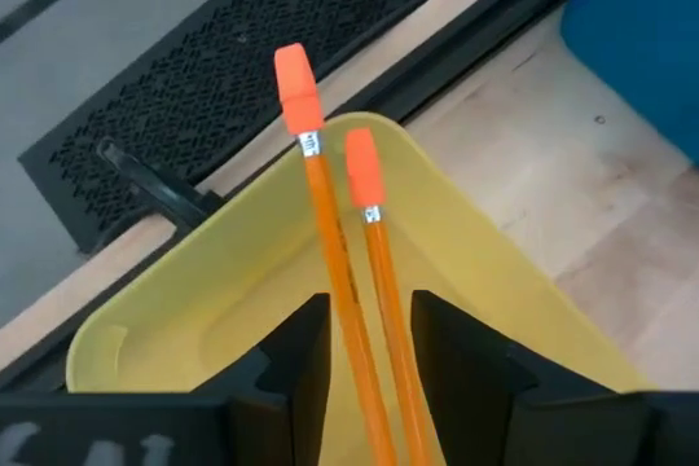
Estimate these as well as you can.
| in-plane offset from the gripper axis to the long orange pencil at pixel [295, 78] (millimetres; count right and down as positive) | [-20, -57] |
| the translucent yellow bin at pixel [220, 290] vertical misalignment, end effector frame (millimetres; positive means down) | 24 |
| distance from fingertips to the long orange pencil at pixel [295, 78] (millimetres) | 65 |
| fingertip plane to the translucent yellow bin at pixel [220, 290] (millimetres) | 58 |
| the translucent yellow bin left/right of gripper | left |
